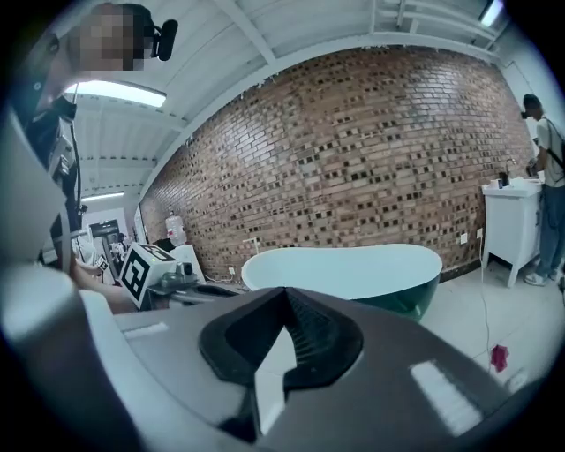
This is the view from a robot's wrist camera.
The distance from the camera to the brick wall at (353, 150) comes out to 89.2 cm.
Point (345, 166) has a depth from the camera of 94.0 cm.
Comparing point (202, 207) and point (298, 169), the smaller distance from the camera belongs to point (298, 169).
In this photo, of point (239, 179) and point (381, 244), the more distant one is point (239, 179).
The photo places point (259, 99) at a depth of 106.5 cm.
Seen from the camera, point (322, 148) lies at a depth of 97.5 cm.
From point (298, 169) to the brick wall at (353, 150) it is 46.2 cm.
